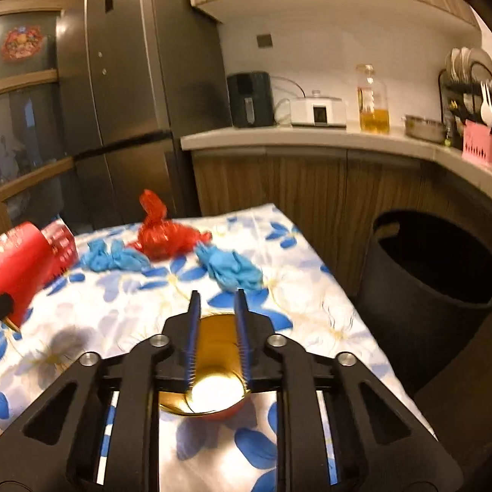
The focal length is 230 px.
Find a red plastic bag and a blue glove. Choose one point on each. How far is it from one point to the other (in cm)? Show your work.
Red plastic bag: at (162, 240), depth ≈ 34.3 cm
Blue glove: at (234, 272), depth ≈ 29.0 cm
Gap across the image ≈ 11.2 cm
Depth gap = 34.3 - 29.0 = 5.3 cm
Total distance = √(gap across the image² + depth gap²) = √(11.2² + 5.3²) = 12.4 cm
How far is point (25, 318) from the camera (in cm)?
25.1
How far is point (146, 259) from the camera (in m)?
0.355
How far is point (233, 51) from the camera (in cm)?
101.9
